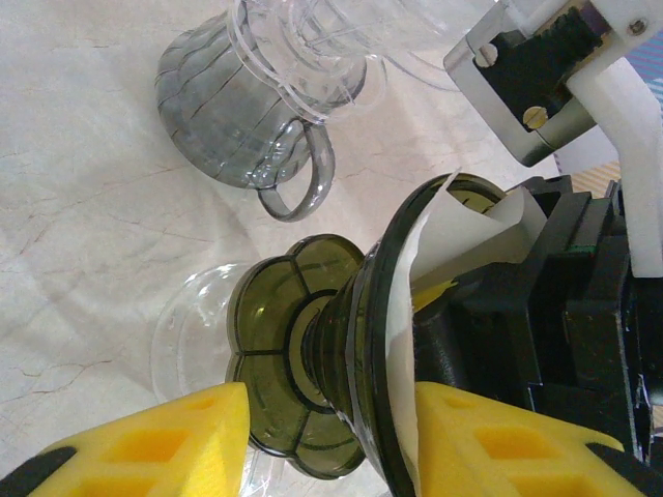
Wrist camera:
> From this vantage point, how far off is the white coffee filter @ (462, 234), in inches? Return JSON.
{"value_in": 4.3}
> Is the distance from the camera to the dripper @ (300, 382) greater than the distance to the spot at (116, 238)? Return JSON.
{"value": false}
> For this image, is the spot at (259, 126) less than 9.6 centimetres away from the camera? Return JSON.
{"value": false}
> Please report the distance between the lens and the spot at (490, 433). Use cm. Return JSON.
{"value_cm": 6.9}
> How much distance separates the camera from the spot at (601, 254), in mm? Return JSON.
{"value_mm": 101}
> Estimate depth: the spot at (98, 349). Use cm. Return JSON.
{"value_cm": 20.6}
